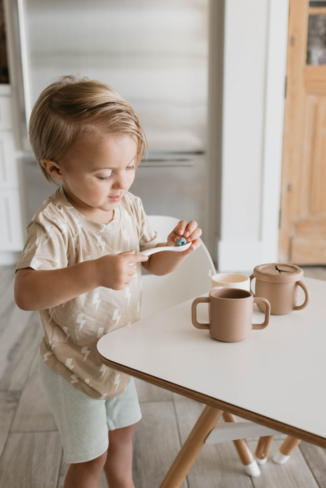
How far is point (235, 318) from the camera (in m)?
0.589
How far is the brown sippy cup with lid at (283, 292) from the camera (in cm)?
69.5
